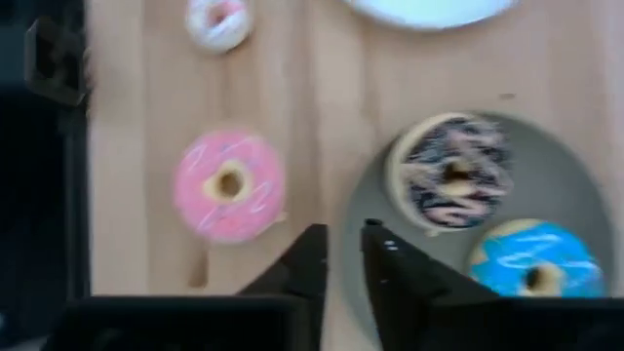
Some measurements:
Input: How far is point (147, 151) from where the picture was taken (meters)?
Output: The depth is 0.247 m.
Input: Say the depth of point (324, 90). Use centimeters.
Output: The camera is 24.8 cm from point (324, 90).
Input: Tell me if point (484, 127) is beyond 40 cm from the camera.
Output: No
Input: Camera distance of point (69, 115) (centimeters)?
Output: Maybe 24.5 cm.
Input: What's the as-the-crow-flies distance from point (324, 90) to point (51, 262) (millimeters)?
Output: Just about 251 mm.
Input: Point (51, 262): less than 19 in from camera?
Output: Yes
